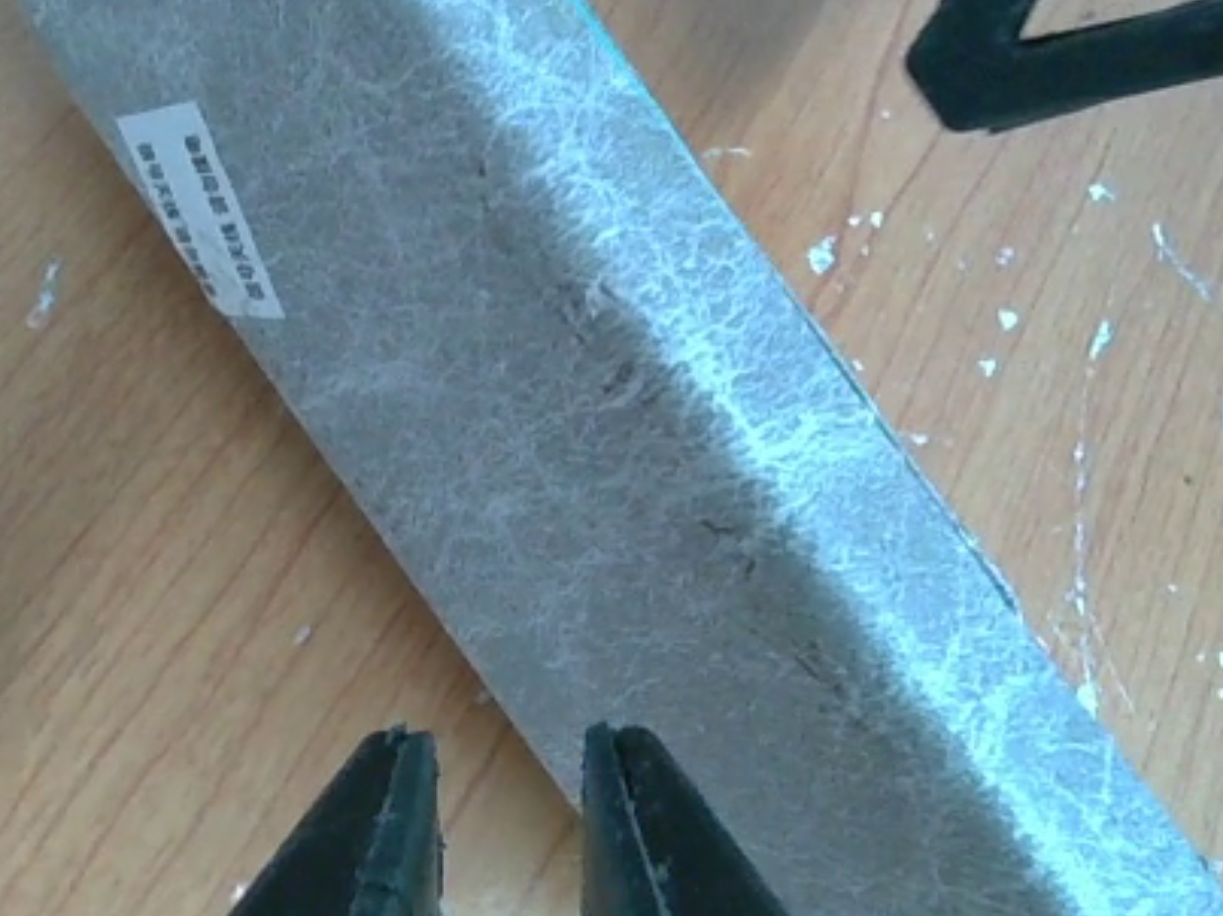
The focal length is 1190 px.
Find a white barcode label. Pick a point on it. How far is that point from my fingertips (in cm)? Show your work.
Where the fingertips would meet: pixel (510, 808), depth: about 9.5 cm
White barcode label: pixel (177, 165), depth: about 13.9 cm
Ahead = object depth - fingertip depth = 13.9 - 9.5 = 4.4 cm
Right of the fingertips: about -3.8 cm
Down from the fingertips: about -5.9 cm
Total distance = sqrt(ahead^2 + right^2 + down^2) = sqrt(4.4^2 + (-3.8)^2 + (-5.9)^2) = 8.3 cm
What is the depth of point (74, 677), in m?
0.149
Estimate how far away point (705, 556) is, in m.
0.106
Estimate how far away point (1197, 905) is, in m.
0.103
